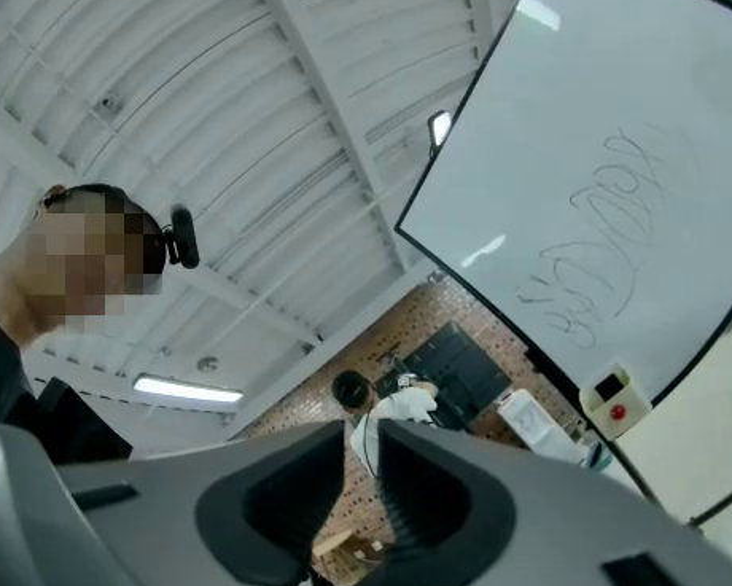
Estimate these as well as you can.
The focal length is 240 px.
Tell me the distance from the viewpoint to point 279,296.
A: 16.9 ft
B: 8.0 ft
B: 8.0 ft
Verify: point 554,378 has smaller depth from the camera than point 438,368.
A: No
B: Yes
B: Yes
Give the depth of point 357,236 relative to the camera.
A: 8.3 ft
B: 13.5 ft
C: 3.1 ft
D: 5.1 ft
A: 8.3 ft
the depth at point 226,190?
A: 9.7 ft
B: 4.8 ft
B: 4.8 ft
